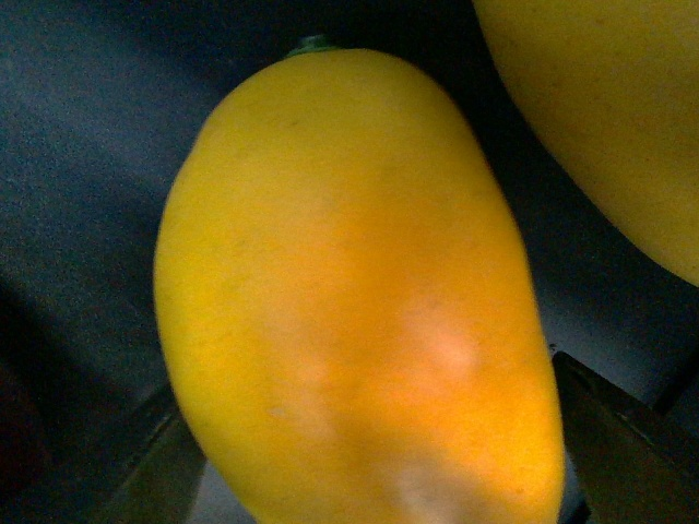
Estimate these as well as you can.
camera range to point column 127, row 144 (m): 0.09
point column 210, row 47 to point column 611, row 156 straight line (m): 0.08
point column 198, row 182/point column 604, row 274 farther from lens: point column 604, row 274
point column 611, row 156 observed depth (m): 0.07
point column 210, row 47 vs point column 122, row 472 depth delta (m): 0.03
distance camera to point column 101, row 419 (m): 0.11
